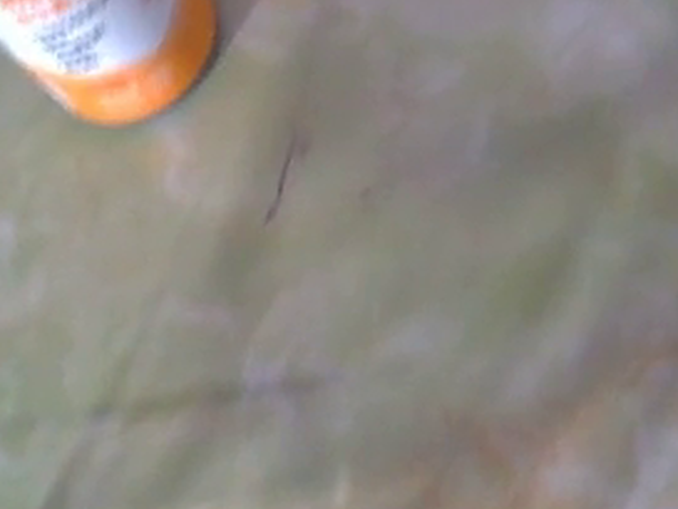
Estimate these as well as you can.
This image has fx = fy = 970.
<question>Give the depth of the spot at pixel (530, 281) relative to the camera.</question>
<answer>In this image, the depth of the spot at pixel (530, 281) is roughly 22.8 cm.</answer>
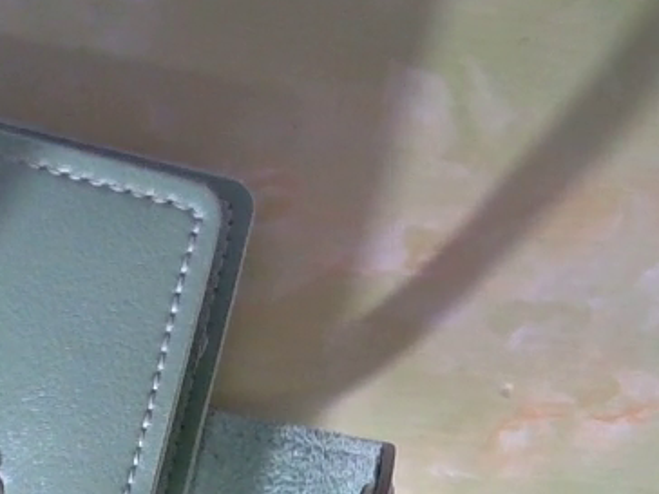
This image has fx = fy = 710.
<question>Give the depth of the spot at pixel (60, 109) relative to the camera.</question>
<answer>In this image, the depth of the spot at pixel (60, 109) is roughly 12.3 cm.</answer>
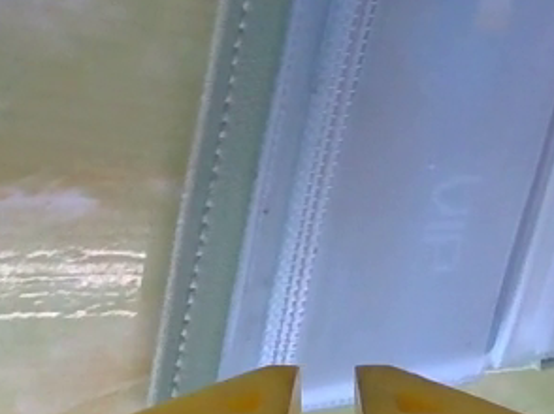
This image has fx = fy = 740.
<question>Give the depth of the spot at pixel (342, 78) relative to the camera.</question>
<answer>In this image, the depth of the spot at pixel (342, 78) is roughly 12.1 cm.</answer>
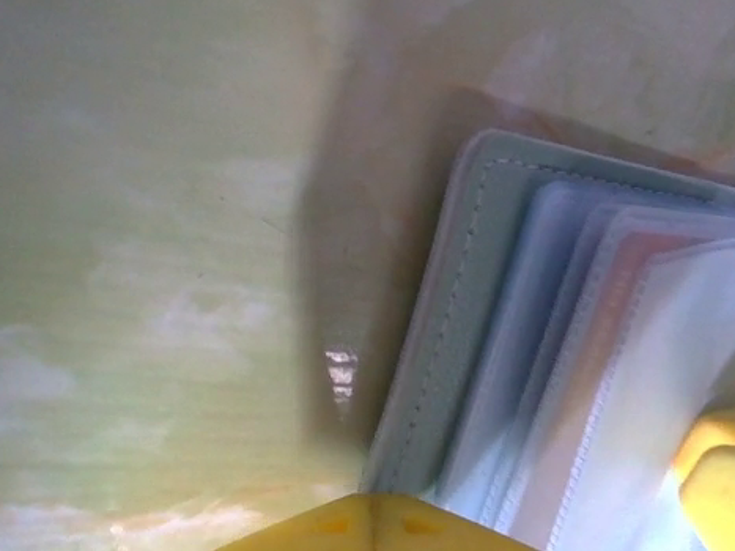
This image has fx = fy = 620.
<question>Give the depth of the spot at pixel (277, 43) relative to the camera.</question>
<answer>In this image, the depth of the spot at pixel (277, 43) is roughly 6.7 cm.</answer>
